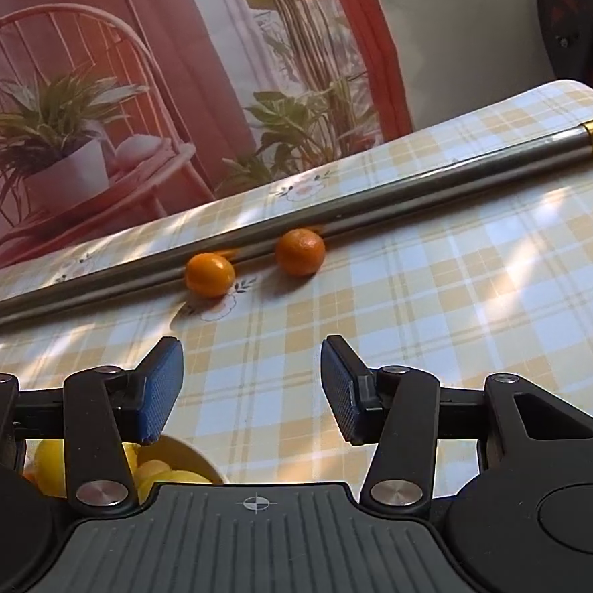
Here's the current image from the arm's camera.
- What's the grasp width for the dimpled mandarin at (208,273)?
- In reality, the dimpled mandarin at (208,273) is 40 mm wide.
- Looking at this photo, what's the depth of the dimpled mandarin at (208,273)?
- The dimpled mandarin at (208,273) appears at a camera distance of 387 mm.
